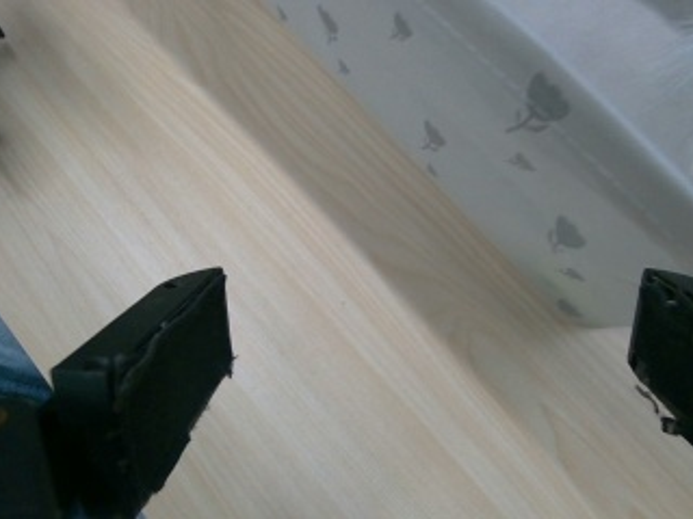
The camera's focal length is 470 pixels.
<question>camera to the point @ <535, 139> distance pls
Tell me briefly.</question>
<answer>Roughly 185 mm from the viewpoint.</answer>
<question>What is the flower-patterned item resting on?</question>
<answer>The white item with grey flowers is on a pale wood-grain surface.</answer>
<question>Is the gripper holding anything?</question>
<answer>No, nothing is between its jaws.</answer>
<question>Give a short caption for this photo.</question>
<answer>Black gripper jaws hover over a light wood-grain surface beside a white item with grey flower prints.</answer>
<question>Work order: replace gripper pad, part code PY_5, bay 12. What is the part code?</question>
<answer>The part code is PY_5.</answer>
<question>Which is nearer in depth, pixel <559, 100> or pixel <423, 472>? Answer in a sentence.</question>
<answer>That's pixel <559, 100>.</answer>
